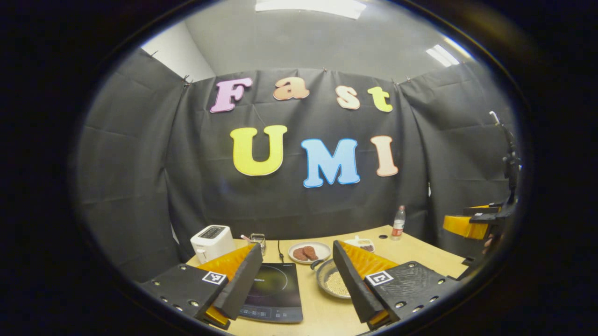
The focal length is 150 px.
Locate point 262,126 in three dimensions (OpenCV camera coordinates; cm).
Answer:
(-21.9, -31.8, 85.9)

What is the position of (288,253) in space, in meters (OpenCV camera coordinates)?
(-0.048, 0.442, 0.617)

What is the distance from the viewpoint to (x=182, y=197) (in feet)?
2.520

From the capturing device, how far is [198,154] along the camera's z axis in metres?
0.815

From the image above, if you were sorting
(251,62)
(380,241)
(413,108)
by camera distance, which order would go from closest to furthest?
(380,241) < (413,108) < (251,62)

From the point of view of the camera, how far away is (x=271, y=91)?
86.4 cm

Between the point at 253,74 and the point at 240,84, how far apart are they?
0.426ft

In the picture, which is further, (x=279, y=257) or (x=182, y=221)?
(x=182, y=221)

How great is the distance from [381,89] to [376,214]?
3.617ft

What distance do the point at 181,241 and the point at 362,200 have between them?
4.409ft

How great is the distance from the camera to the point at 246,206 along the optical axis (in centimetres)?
83.6

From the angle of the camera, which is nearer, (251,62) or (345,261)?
(345,261)

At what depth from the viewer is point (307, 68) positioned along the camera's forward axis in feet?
2.870

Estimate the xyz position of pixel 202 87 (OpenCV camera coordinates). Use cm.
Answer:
(-77.9, -77.8, 83.4)

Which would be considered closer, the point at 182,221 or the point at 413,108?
the point at 182,221

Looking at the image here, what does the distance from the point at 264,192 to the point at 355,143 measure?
2.169 feet

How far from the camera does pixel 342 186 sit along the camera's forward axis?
0.876 metres

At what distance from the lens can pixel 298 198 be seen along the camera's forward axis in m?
0.864

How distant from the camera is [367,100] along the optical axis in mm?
889

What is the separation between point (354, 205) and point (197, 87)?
158.1 cm

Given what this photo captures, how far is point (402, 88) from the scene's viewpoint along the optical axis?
89.1cm

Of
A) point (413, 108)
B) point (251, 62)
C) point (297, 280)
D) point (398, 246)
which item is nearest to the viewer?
point (297, 280)

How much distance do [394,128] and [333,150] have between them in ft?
1.769
